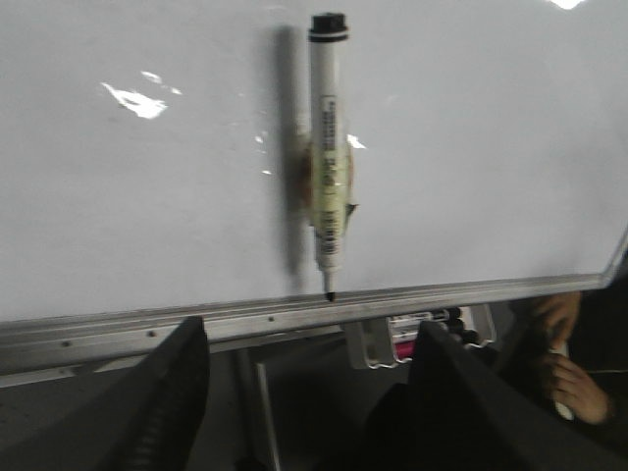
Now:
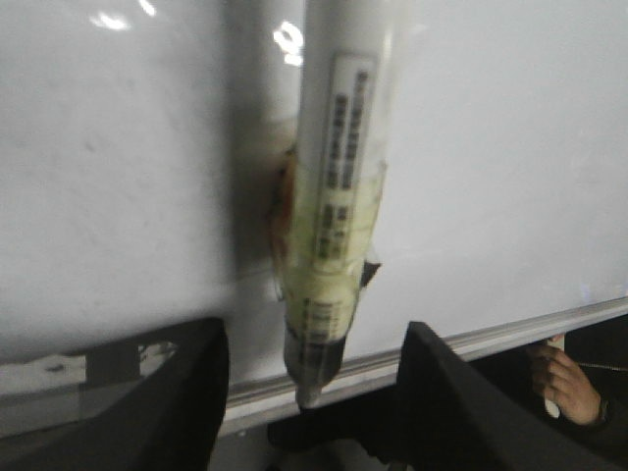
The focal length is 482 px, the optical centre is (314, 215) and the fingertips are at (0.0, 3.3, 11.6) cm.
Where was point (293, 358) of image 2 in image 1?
[318, 252]
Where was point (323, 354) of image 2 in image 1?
[332, 244]
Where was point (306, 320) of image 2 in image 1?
[322, 224]
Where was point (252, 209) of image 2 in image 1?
[292, 180]
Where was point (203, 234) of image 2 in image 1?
[271, 191]
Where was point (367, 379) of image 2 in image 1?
[369, 308]
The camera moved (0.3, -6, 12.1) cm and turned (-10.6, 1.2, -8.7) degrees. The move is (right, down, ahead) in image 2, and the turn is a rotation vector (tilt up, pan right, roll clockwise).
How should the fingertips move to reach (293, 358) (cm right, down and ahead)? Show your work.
In image 1: (318, 252)
Lens distortion: small
With the camera's turn undone = (318, 252) rotated by (10.6, -1.2, 8.7) degrees = (309, 162)
Parallax in y = 162 − 358 = -196 px
Pixels from centre = 162 − 215 = -53 px
Depth = (focal length × move down − pixels from centre × move ahead) ÷ parallax = (482 × (-6) − (-53) × 12.1) ÷ (-196) = (-2892 − (-641.3)) ÷ (-196) = -2250.7 ÷ (-196) = 11.5 cm
Right of the camera = (x − centre x) × depth ÷ focal length = (293 − 314) × 11.5 ÷ 482 = -0.5 cm
Down from the camera = (y − centre y) × depth ÷ focal length = (358 − 215) × 11.5 ÷ 482 = 3.4 cm
From the fingertips = (right, down, depth) − fingertips = (-0.5, 3.4, 11.5) − (0.0, 3.3, 11.6) = (-0.5, 0.1, -0.1) cm
Between the fingers? yes
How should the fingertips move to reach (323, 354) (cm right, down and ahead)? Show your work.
In image 1: (332, 244)
Lens distortion: small
With the camera's turn undone = (332, 244) rotated by (10.6, -1.2, 8.7) degrees = (324, 156)
Parallax in y = 156 − 354 = -198 px
Pixels from centre = 156 − 215 = -59 px
Depth = (focal length × move down − pixels from centre × move ahead) ÷ parallax = (482 × (-6) − (-59) × 12.1) ÷ (-198) = (-2892 − (-713.9)) ÷ (-198) = -2178.1 ÷ (-198) = 11.0 cm
Right of the camera = (x − centre x) × depth ÷ focal length = (323 − 314) × 11.0 ÷ 482 = 0.2 cm
Down from the camera = (y − centre y) × depth ÷ focal length = (354 − 215) × 11.0 ÷ 482 = 3.2 cm
From the fingertips = (right, down, depth) − fingertips = (0.2, 3.2, 11.0) − (0.0, 3.3, 11.6) = (0.2, -0.1, -0.6) cm
Between the fingers? yes
